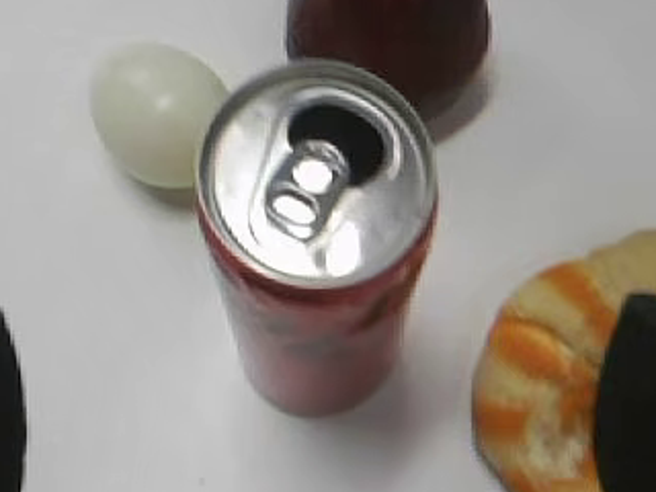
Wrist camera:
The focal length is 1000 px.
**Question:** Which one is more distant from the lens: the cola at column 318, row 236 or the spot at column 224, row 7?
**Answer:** spot at column 224, row 7

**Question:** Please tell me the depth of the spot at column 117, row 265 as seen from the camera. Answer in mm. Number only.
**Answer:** 370

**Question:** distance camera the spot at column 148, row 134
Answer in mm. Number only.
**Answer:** 348

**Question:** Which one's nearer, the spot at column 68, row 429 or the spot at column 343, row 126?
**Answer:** spot at column 343, row 126

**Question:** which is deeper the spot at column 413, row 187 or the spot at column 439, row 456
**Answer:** spot at column 439, row 456

